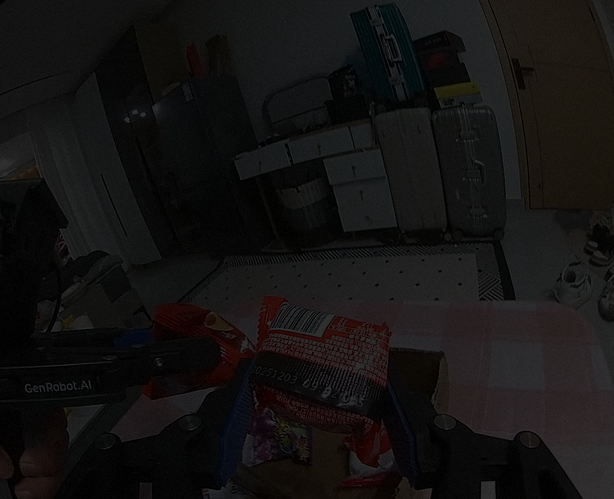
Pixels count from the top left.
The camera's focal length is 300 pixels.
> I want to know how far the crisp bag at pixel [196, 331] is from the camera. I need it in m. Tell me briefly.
Somewhere near 0.19 m.
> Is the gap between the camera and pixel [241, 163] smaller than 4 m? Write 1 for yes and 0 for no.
1
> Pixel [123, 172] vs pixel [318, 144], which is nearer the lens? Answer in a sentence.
The nearer one is pixel [318, 144].
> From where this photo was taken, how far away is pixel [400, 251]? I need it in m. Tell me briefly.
1.94 m.
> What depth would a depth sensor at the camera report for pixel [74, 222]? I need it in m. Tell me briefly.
About 2.92 m from the camera.
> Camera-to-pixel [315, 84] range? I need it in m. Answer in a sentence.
Its depth is about 2.13 m.
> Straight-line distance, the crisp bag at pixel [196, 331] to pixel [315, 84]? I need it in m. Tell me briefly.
Somewhere around 2.39 m.
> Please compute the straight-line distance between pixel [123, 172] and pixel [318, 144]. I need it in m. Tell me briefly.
Roughly 2.25 m in a straight line.
